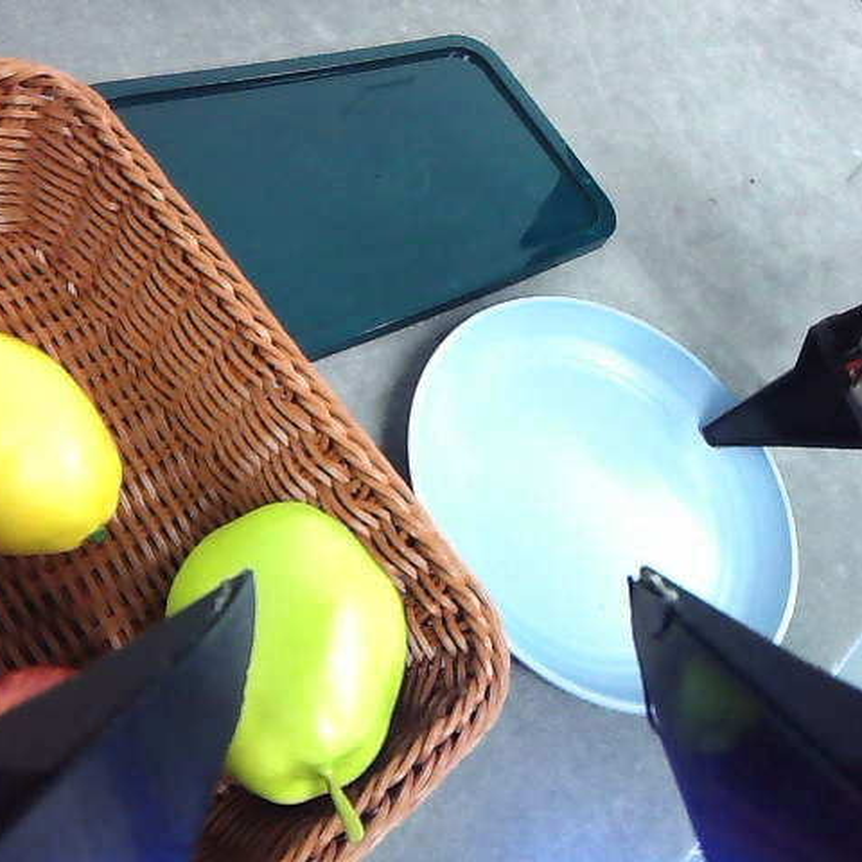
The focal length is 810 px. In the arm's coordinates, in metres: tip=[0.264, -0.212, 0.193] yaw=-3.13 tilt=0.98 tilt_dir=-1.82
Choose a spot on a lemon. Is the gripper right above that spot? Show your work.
Lemon: pixel (4, 440)
Where the gripper would land: (255, 787)
Error right in the image ~ -0.092 m
Error up in the image ~ 0.076 m
Image right, in the arm's axes = (cos(yaw), sin(yaw)) = (cos(-3.13), sin(-3.13)) = (-1.000, -0.012)
Image up, in the arm's axes = (-sin(yaw), cos(yaw)) = (0.012, -1.000)
Move = error right * image right + error up * image up = -0.092 * (-1.000, -0.012) + 0.076 * (0.012, -1.000) = (0.093, -0.075) m
New position = tip + move = (0.264, -0.212) + (0.093, -0.075) = (0.357, -0.287) m
Distance to move = sqrt(0.093**2 + (-0.075)**2) = 0.119 m
Lined up (within 0.02 m)? 0.119 >= 0.02, so no
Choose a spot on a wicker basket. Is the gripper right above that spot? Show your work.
Wicker basket: pixel (202, 343)
Where the gripper would land: (255, 787)
Error right in the image ~ -0.044 m
Error up in the image ~ 0.141 m
Image right, in the arm's axes = (cos(yaw), sin(yaw)) = (cos(-3.13), sin(-3.13)) = (-1.000, -0.012)
Image up, in the arm's axes = (-sin(yaw), cos(yaw)) = (0.012, -1.000)
Move = error right * image right + error up * image up = -0.044 * (-1.000, -0.012) + 0.141 * (0.012, -1.000) = (0.046, -0.140) m
New position = tip + move = (0.264, -0.212) + (0.046, -0.140) = (0.310, -0.352) m
Distance to move = sqrt(0.046**2 + (-0.140)**2) = 0.147 m
Lined up (within 0.02 m)? 0.147 >= 0.02, so no
